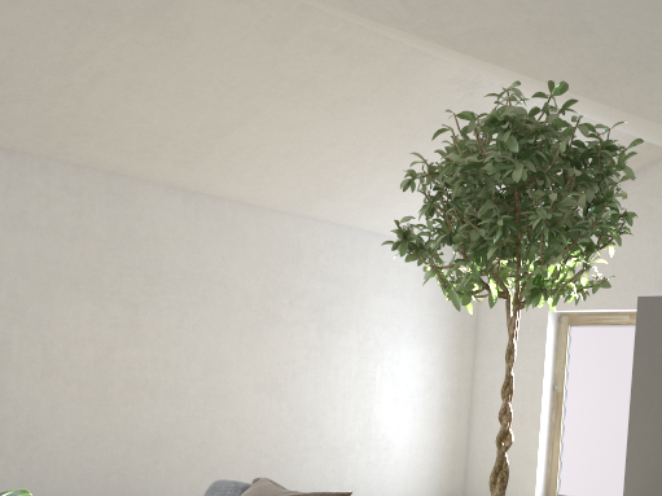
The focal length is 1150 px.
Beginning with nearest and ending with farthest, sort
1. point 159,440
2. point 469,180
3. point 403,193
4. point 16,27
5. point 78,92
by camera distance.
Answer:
point 469,180, point 16,27, point 78,92, point 159,440, point 403,193

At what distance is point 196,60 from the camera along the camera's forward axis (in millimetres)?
8552

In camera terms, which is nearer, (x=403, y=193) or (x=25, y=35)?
(x=25, y=35)

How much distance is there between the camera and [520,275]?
3566 millimetres

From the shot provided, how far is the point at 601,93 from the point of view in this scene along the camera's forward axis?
276 inches

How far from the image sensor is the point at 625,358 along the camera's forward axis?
11.6 m

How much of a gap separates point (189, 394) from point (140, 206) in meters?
1.67

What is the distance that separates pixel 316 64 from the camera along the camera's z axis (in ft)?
29.1

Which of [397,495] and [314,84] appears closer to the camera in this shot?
[314,84]

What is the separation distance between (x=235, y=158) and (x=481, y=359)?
420 centimetres

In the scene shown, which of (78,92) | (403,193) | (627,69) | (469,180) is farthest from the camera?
(403,193)

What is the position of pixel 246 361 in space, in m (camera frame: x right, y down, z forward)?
(-0.78, 1.05, 10.61)

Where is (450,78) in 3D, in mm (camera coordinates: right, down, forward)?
(949, -1321, 9383)

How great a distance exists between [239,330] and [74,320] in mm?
1674

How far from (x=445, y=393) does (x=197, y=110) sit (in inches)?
187

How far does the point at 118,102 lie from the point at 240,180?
1.70 m

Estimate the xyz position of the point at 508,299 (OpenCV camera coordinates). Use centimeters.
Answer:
(57, 16, 369)

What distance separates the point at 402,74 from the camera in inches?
362

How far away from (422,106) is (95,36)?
9.29ft

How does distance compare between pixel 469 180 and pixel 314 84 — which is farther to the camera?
pixel 314 84

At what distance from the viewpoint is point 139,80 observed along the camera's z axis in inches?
341

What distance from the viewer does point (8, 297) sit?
29.8ft

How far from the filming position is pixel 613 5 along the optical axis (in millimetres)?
6291
